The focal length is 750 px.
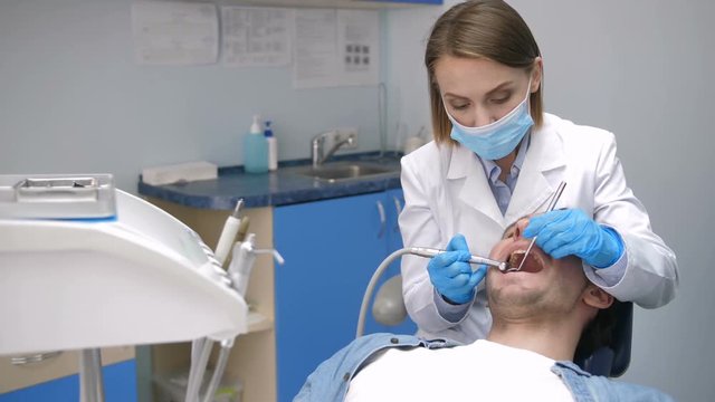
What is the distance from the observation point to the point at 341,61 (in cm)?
318

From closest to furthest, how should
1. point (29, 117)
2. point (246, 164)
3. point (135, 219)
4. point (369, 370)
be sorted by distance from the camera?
point (135, 219)
point (369, 370)
point (29, 117)
point (246, 164)

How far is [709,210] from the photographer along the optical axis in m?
2.32

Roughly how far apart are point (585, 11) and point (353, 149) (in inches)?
44.8

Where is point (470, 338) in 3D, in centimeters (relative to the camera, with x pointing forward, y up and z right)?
(160, -29, 24)

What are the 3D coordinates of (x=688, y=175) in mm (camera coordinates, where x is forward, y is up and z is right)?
(2361, 79, 1042)

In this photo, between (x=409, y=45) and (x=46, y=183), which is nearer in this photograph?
(x=46, y=183)

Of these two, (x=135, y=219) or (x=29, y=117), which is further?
(x=29, y=117)

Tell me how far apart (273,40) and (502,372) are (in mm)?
1974

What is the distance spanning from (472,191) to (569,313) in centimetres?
33

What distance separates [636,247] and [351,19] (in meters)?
2.12

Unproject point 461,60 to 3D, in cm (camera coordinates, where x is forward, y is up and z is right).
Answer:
(140, 26, 19)

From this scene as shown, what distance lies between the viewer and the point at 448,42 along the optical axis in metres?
1.42

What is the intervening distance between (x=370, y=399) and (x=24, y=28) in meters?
1.72

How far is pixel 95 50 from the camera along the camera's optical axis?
8.10 feet

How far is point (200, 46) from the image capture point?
272cm

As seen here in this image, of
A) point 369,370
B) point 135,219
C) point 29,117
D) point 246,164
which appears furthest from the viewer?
point 246,164

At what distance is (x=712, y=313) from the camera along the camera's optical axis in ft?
7.70

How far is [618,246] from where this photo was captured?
1.31 m

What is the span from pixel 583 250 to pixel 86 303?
84 cm

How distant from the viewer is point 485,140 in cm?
149

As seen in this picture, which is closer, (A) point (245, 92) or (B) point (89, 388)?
(B) point (89, 388)

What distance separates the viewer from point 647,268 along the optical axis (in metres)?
1.33
